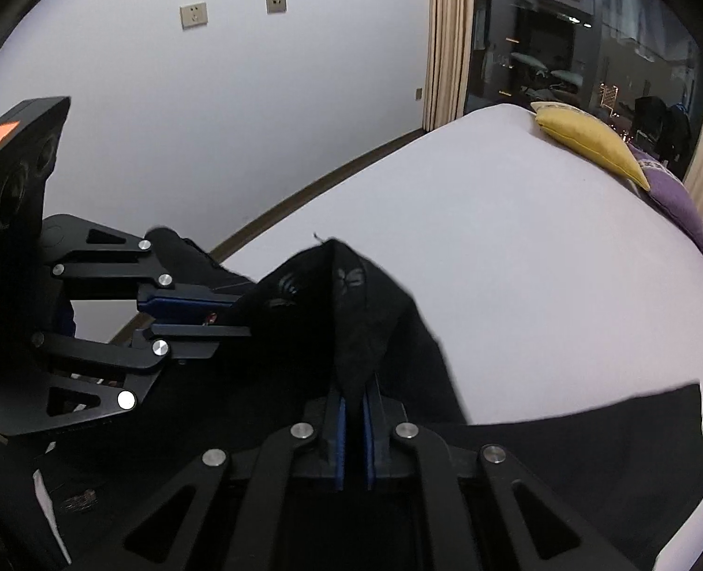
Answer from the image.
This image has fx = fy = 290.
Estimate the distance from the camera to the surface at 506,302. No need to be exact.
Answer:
The surface at 506,302 sits about 24 cm away.
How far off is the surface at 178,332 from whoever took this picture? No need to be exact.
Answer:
I'd estimate 11 cm.
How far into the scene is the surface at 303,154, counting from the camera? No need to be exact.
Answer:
I'd estimate 129 cm.
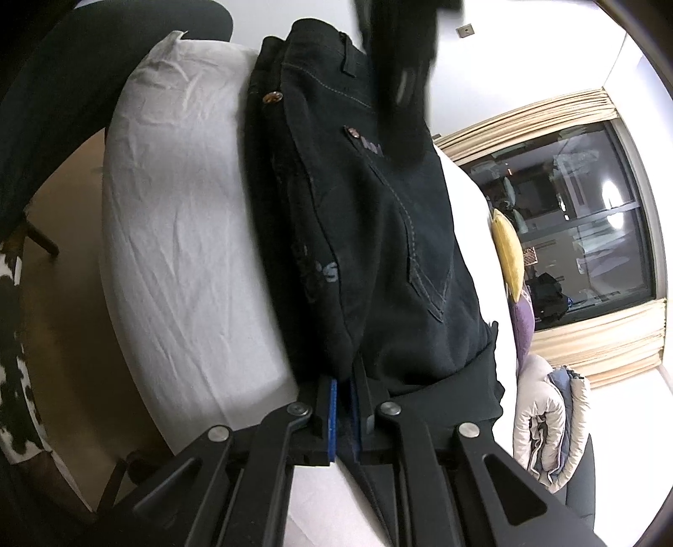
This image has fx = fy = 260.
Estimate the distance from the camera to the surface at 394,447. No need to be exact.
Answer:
The surface at 394,447 sits about 7 cm away.
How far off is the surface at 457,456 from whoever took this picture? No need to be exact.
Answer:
I'd estimate 6 cm.
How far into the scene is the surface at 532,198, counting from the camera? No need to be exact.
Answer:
I'd estimate 213 cm.
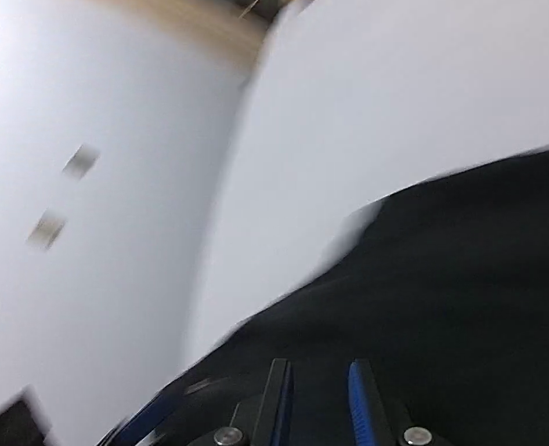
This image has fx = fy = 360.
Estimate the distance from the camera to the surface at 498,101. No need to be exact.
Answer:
The surface at 498,101 sits about 20 cm away.
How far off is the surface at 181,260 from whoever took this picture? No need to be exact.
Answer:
I'd estimate 146 cm.
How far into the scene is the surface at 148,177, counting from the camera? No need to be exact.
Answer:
I'd estimate 155 cm.
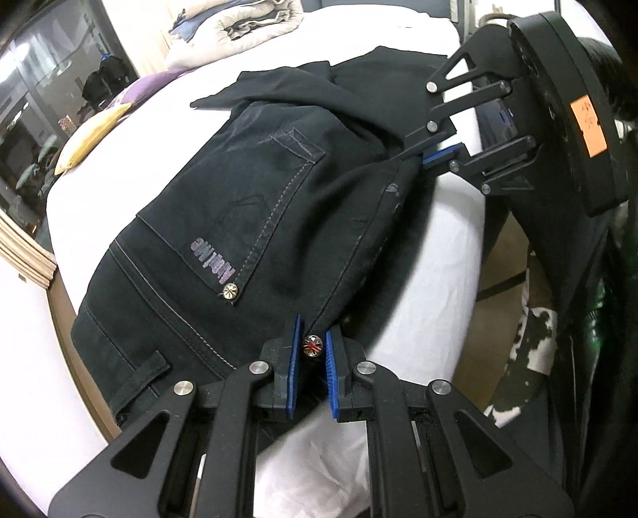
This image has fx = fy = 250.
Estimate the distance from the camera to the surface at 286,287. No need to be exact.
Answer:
The surface at 286,287 sits about 15 cm away.
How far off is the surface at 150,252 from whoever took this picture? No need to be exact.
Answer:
I'd estimate 16 cm.
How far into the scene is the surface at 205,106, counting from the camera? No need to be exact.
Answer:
I'd estimate 40 cm.
